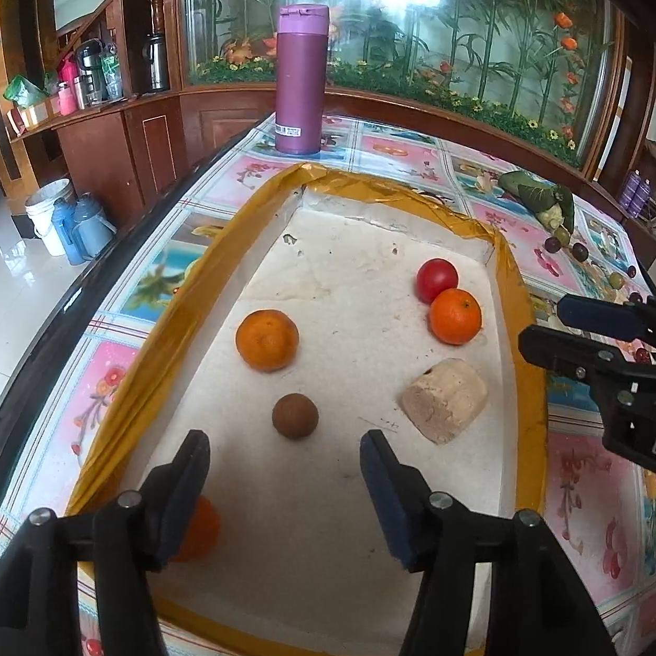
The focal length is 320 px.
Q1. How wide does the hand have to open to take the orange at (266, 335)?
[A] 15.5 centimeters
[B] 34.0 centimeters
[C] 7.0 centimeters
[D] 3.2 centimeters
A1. D

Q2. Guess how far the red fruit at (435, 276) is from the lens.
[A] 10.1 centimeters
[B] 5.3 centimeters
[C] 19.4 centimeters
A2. C

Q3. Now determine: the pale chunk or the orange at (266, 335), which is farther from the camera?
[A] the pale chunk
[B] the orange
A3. B

